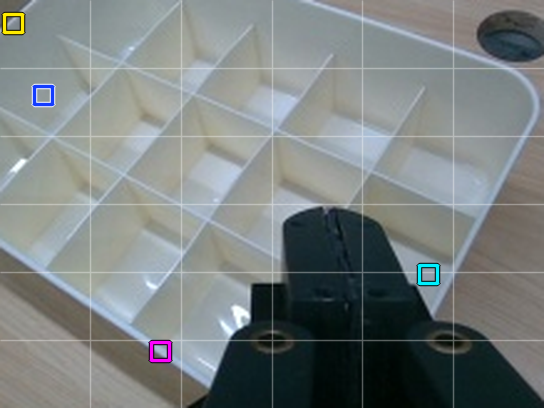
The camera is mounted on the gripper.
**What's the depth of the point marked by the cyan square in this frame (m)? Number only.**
0.289

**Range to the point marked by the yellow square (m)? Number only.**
0.327

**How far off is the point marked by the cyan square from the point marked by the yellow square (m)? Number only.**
0.283

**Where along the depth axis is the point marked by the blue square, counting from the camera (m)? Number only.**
0.361

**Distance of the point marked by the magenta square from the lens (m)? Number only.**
0.209

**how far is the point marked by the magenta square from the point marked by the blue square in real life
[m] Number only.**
0.226

